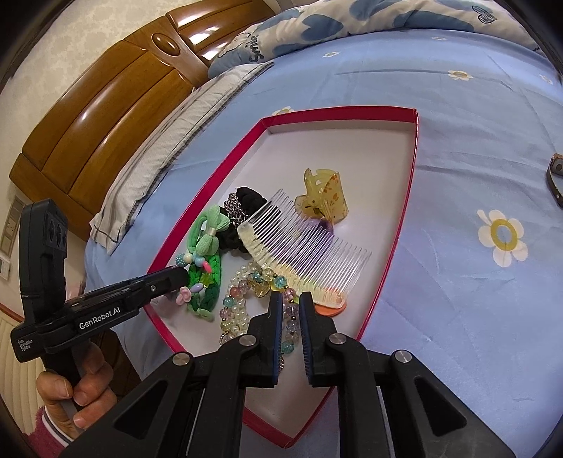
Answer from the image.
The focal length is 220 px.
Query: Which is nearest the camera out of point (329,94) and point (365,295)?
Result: Point (365,295)
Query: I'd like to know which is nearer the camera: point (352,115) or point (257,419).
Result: Point (257,419)
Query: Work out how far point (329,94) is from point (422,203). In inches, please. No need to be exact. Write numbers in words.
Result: Ten inches
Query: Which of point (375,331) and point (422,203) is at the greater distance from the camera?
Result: Point (422,203)
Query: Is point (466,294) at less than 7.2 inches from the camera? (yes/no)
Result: Yes
